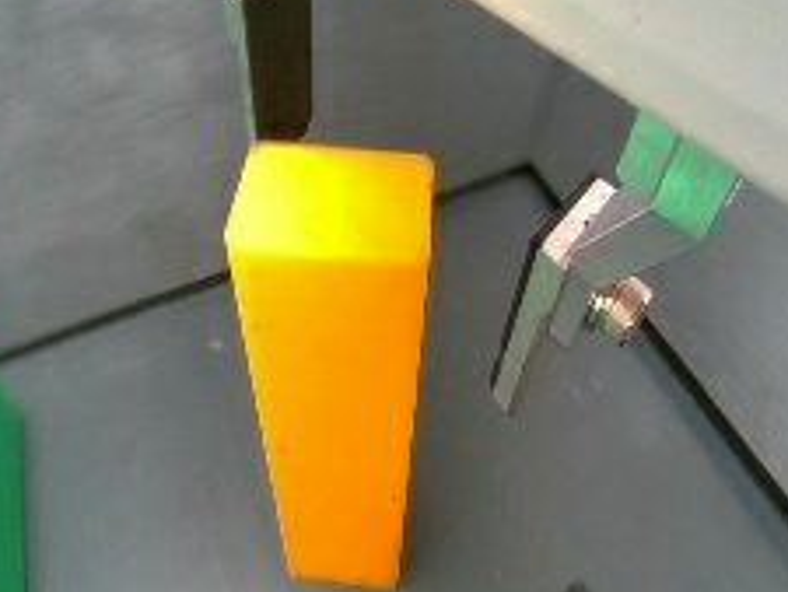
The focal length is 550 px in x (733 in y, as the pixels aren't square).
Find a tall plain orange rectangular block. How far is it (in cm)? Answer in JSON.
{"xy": [327, 250], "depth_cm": 13.0}
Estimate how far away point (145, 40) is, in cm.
30.3
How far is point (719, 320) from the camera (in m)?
0.273
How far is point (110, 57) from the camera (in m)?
0.299
